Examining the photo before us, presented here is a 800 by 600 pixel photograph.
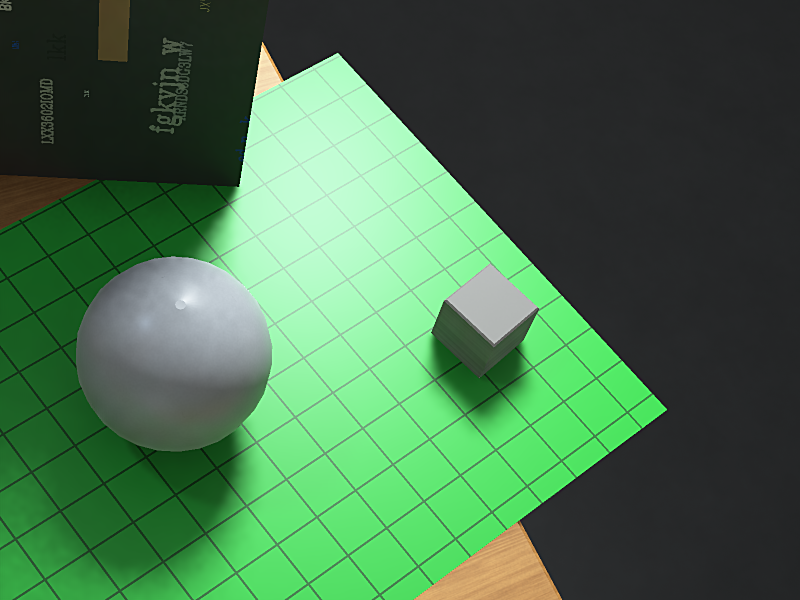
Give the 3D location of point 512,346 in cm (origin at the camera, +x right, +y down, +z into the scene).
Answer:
(4.3, 1.8, 59.1)

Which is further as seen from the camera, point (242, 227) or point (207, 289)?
point (242, 227)

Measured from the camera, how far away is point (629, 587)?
59.47 inches

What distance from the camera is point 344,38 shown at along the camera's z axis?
180.3 centimetres

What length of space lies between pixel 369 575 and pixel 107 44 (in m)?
0.205

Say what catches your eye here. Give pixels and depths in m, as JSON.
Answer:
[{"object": "cube", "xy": [484, 320], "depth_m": 0.571}]

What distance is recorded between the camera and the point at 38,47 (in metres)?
0.533

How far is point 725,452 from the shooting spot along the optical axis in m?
1.608

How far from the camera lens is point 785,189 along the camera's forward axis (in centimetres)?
180.5

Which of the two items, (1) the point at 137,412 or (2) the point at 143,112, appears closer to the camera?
(1) the point at 137,412

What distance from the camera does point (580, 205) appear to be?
5.708 feet

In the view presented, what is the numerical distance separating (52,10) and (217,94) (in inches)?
2.76

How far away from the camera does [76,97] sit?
0.558 metres

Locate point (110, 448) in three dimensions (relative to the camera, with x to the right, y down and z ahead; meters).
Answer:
(-0.102, 0.052, 0.546)

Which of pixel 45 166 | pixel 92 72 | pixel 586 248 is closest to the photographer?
pixel 92 72

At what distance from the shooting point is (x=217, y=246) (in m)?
0.597

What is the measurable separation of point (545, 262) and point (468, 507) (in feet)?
3.758
